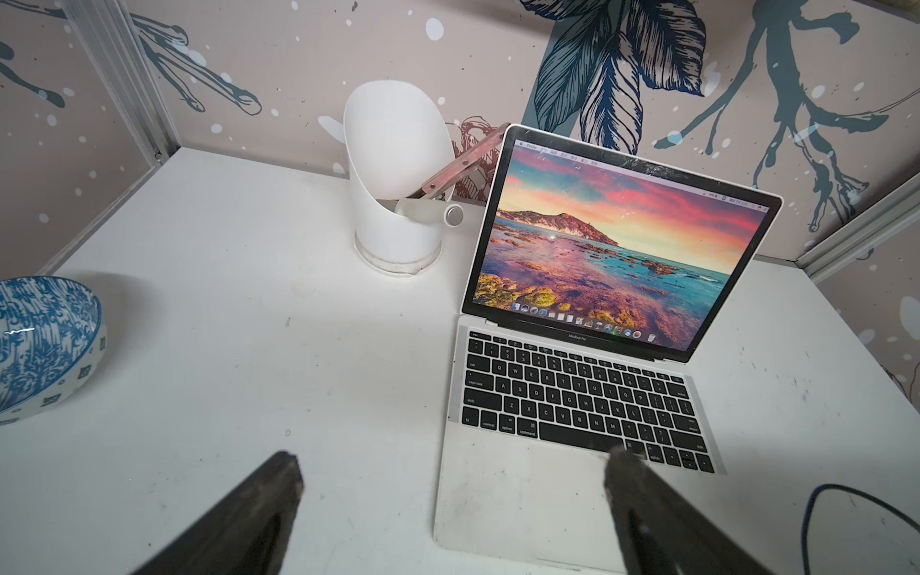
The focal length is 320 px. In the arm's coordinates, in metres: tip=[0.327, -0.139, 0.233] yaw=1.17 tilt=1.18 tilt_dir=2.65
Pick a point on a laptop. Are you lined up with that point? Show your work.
Laptop: pixel (618, 246)
Where the gripper would land if lowered straight down: (396, 534)
Gap right in the picture ≈ 0.205 m
Gap up in the picture ≈ 0.234 m
Picture right, in the arm's axes = (cos(yaw), sin(yaw)) = (cos(1.17), sin(1.17)) = (0.390, 0.921)
Picture up, in the arm's axes = (-sin(yaw), cos(yaw)) = (-0.921, 0.390)
Move = gap right × picture right + gap up × picture up = 0.205 × (0.390, 0.921) + 0.234 × (-0.921, 0.390) = (-0.136, 0.280) m
Goal = tip + move = (0.327, -0.139) + (-0.136, 0.280) = (0.191, 0.141) m
Distance to move = √((-0.136)² + 0.280²) = 0.311 m
Lined up (within 0.02 m)? 0.311 ≥ 0.02, so no
